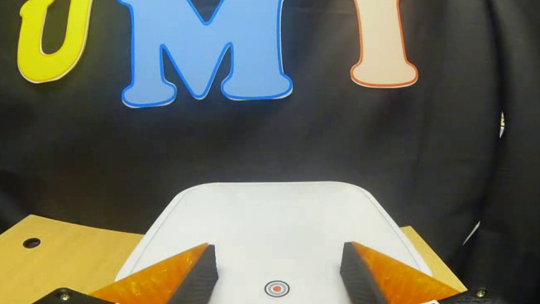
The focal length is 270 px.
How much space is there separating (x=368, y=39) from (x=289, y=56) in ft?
0.56

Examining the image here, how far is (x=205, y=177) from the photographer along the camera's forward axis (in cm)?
52.5

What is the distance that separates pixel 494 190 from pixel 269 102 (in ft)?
2.18

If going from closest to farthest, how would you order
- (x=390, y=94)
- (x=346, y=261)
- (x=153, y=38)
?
(x=346, y=261) → (x=153, y=38) → (x=390, y=94)

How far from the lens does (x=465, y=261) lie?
601 mm

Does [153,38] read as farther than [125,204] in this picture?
No

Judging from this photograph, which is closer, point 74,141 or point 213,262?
point 213,262

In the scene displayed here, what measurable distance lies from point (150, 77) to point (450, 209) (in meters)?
0.82

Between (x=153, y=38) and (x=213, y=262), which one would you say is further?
(x=153, y=38)

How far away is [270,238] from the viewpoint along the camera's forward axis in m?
0.19

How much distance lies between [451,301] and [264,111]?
462 millimetres

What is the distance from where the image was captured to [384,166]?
549 millimetres

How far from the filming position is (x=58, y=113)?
17.86 inches

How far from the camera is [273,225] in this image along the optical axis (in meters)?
0.21

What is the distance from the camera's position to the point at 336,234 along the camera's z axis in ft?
0.65

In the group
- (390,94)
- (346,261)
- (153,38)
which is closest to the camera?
(346,261)

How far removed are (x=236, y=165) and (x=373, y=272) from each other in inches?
16.82

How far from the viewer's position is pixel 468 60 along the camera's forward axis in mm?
478

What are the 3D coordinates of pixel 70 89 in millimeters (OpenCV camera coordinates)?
(-442, -150, 444)

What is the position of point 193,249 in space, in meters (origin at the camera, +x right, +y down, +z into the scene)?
(-0.045, 0.066, 0.143)

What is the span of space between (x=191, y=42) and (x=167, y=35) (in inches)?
2.14

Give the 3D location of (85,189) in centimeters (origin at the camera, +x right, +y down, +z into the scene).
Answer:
(-43.9, 10.6, 51.2)

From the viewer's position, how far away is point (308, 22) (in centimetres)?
45.2
